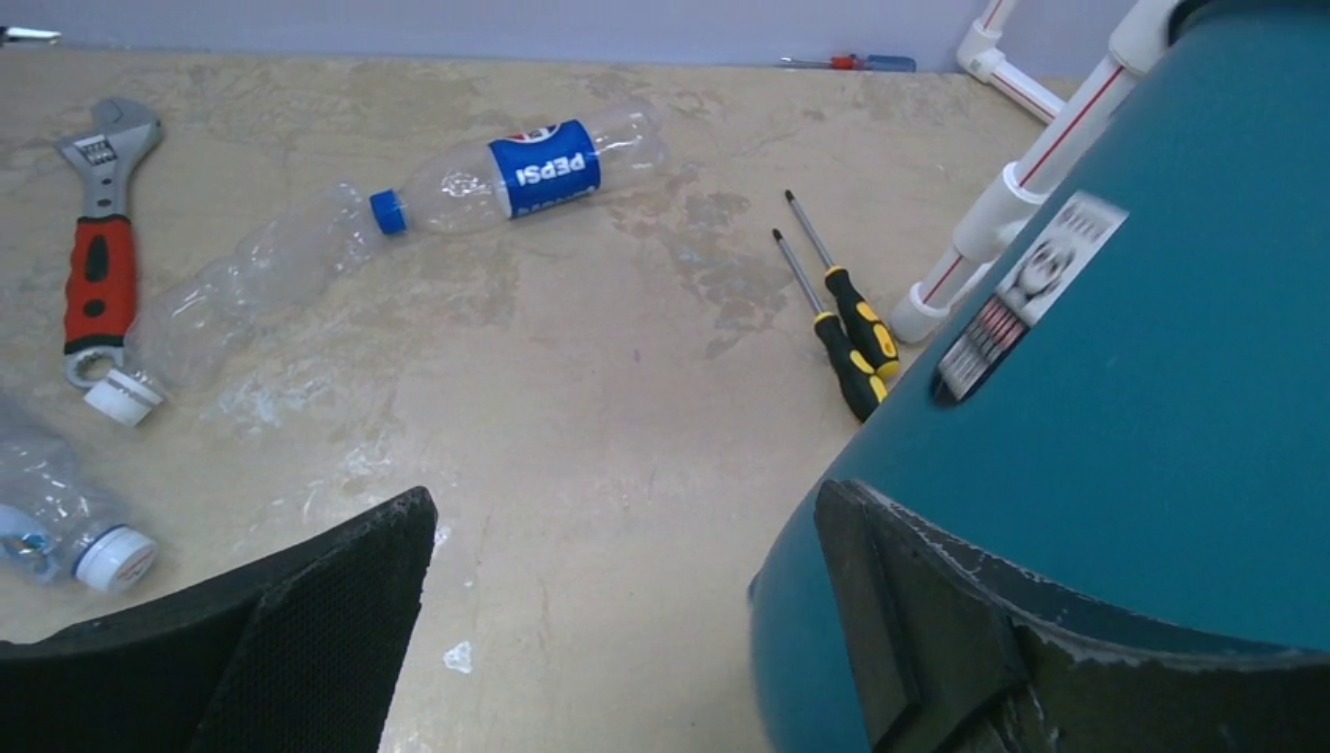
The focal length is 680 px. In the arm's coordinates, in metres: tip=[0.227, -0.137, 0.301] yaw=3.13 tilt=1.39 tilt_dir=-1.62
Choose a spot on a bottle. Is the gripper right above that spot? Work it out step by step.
Bottle: pixel (491, 181)
Where the gripper would land: (577, 677)
Offset right in the image: about -0.091 m
Offset up in the image: about 0.335 m
Image right, in the arm's axes = (cos(yaw), sin(yaw)) = (cos(3.13), sin(3.13)) = (-1.000, 0.012)
Image up, in the arm's axes = (-sin(yaw), cos(yaw)) = (-0.012, -1.000)
Move = offset right * image right + offset up * image up = -0.091 * (-1.000, 0.012) + 0.335 * (-0.012, -1.000) = (0.087, -0.336) m
New position = tip + move = (0.227, -0.137) + (0.087, -0.336) = (0.314, -0.473) m
Length of the move = sqrt(0.087^2 + (-0.336)^2) = 0.347 m
Lined up (within 0.02 m)? 0.347 >= 0.02, so no
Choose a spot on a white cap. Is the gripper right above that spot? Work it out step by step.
White cap: pixel (118, 396)
Where the gripper would land: (577, 677)
Offset right in the image: about -0.283 m
Offset up in the image: about 0.142 m
Image right, in the arm's axes = (cos(yaw), sin(yaw)) = (cos(3.13), sin(3.13)) = (-1.000, 0.012)
Image up, in the arm's axes = (-sin(yaw), cos(yaw)) = (-0.012, -1.000)
Move = offset right * image right + offset up * image up = -0.283 * (-1.000, 0.012) + 0.142 * (-0.012, -1.000) = (0.281, -0.145) m
New position = tip + move = (0.227, -0.137) + (0.281, -0.145) = (0.508, -0.282) m
Length of the move = sqrt(0.281^2 + (-0.145)^2) = 0.316 m
Lined up (within 0.02 m)? 0.316 >= 0.02, so no
